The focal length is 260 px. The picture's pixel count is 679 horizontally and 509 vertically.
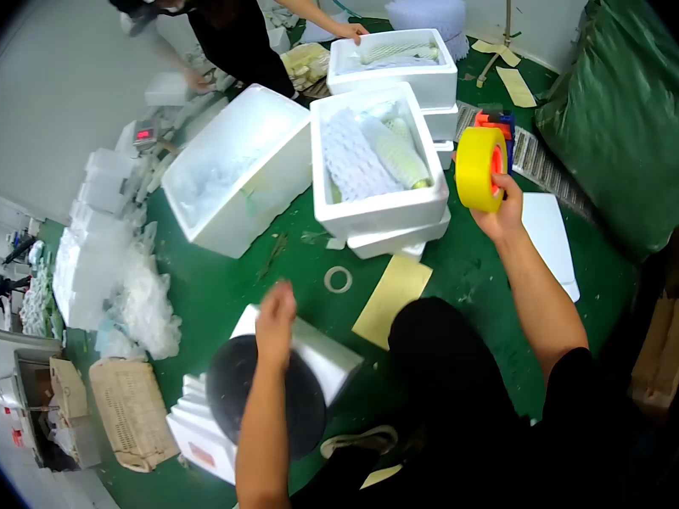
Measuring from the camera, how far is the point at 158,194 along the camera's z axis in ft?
4.516

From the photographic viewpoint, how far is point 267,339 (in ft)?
1.305

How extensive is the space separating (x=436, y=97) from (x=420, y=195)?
0.374 meters

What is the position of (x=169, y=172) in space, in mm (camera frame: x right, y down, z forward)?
(-740, -360, 923)

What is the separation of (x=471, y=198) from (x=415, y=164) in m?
0.199

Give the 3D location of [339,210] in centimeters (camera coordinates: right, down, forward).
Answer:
(0.0, -8.3, 49.2)

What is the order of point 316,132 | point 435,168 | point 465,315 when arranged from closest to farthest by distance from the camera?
point 435,168 < point 316,132 < point 465,315

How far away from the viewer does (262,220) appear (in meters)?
0.985

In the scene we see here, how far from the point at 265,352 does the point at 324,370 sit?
247mm

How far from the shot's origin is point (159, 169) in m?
1.356

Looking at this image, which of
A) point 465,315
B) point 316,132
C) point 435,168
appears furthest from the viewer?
point 465,315

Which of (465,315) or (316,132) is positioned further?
(465,315)

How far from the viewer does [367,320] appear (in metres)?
0.853

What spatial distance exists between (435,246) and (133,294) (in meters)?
1.472

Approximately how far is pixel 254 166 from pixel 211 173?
0.368 metres

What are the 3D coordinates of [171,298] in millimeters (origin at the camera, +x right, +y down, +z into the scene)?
(-841, 219, 1105)

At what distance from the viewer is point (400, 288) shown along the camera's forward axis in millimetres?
849

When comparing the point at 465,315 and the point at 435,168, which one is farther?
the point at 465,315

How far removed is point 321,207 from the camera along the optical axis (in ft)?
1.648

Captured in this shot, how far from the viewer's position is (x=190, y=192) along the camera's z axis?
0.983 metres

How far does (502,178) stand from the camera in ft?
1.056

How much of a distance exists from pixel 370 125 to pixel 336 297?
1.867 feet
